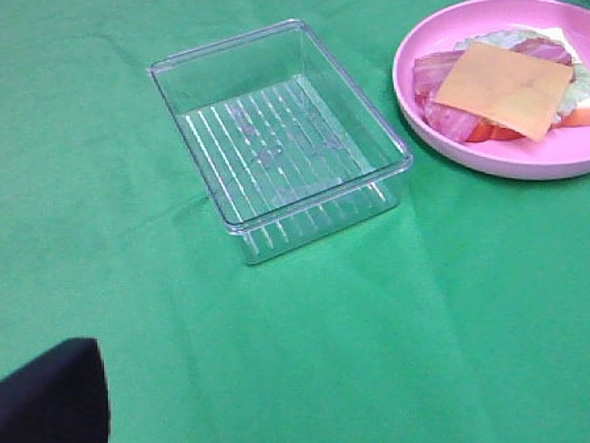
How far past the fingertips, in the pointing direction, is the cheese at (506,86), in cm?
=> 40.4 centimetres.
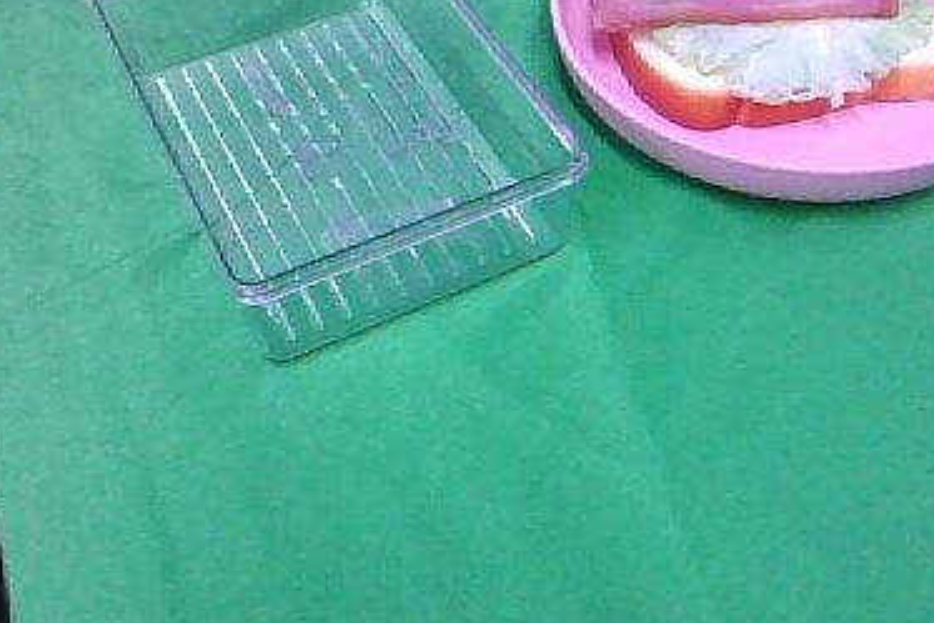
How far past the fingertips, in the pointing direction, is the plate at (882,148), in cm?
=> 37.4 centimetres.
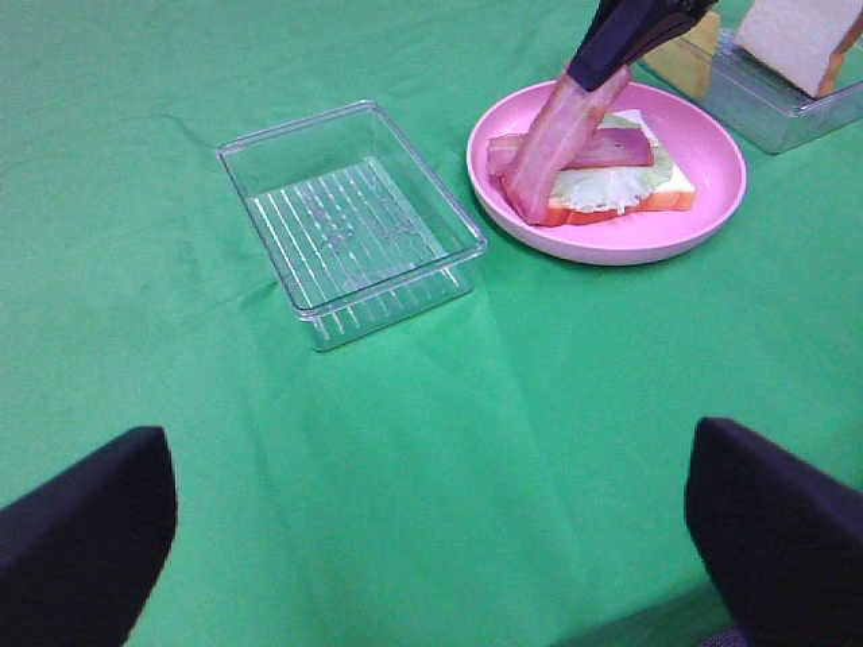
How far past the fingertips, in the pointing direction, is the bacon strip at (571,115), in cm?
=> 36.5 centimetres.
